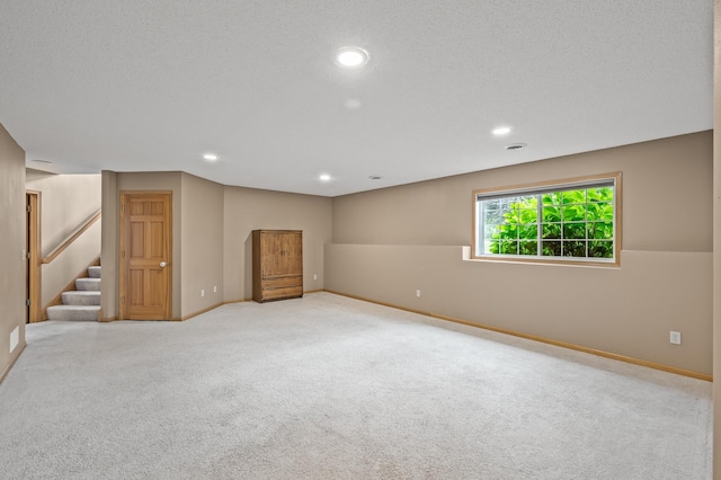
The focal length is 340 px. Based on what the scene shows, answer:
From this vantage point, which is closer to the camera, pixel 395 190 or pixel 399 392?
pixel 399 392

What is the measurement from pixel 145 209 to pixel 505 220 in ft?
17.5

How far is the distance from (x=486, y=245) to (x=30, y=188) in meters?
6.77

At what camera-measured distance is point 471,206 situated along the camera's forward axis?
5.04 m

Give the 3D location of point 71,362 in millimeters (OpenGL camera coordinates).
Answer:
(-2844, -1203, -3328)

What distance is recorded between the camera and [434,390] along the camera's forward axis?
2.72 m

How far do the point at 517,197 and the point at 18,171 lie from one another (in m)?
5.85

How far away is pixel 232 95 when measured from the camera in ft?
7.73

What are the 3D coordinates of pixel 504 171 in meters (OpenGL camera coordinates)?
(1.96, 0.93, -4.62)

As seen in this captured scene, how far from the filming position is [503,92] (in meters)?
2.31

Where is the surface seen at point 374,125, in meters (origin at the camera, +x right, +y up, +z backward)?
(0.13, 1.02, -3.00)

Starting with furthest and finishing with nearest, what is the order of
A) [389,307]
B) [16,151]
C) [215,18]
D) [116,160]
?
[389,307] > [116,160] > [16,151] > [215,18]

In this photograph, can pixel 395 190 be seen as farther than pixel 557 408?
Yes

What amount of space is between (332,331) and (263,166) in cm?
244

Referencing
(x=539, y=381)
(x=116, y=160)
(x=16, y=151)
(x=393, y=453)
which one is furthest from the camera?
(x=116, y=160)

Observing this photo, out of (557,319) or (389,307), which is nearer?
(557,319)

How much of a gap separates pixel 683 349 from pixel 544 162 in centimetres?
236

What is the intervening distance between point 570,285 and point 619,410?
1670 mm

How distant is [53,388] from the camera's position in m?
2.76

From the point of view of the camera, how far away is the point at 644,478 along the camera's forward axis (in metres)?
1.73

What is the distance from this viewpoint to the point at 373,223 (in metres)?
6.86

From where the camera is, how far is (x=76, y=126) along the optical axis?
9.86 feet

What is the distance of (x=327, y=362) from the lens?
336cm
